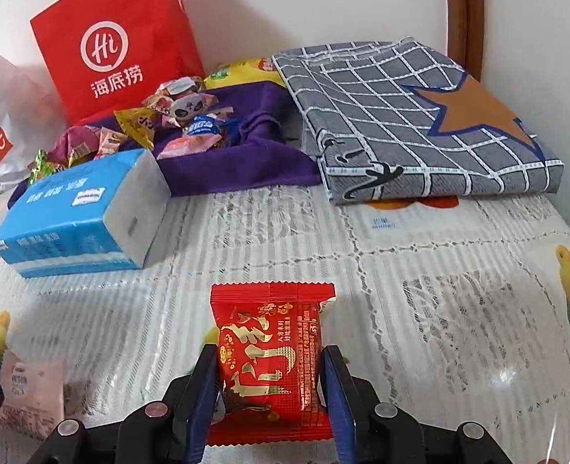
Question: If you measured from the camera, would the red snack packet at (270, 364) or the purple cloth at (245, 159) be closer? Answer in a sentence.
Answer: The nearer one is the red snack packet.

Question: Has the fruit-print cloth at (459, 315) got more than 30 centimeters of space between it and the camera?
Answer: no

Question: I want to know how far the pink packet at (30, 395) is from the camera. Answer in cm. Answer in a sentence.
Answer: The camera is 10.6 centimeters from the pink packet at (30, 395).

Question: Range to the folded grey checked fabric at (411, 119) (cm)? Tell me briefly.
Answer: Maybe 28.0 centimeters.

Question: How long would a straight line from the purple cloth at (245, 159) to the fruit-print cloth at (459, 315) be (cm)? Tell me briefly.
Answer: approx 18.7 centimeters

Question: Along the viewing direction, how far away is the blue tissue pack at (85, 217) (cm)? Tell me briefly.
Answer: Estimated at 16.0 centimeters.

